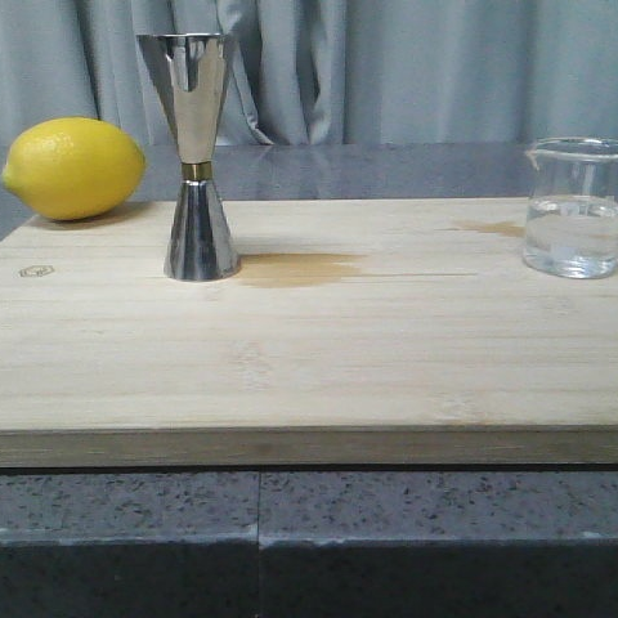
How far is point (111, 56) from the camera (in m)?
0.724
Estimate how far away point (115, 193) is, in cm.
39.6
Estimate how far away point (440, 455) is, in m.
0.206
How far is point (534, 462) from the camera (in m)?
0.206
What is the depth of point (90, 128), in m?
0.759
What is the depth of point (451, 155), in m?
0.757
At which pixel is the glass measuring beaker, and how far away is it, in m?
(574, 222), 0.300 m
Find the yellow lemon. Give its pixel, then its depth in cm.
(65, 169), 37.7 cm
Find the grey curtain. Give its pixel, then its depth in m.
(295, 72), 0.739 m
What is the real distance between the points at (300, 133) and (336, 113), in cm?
4.9
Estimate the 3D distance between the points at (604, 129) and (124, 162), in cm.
60.9
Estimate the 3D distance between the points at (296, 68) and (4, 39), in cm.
33.1
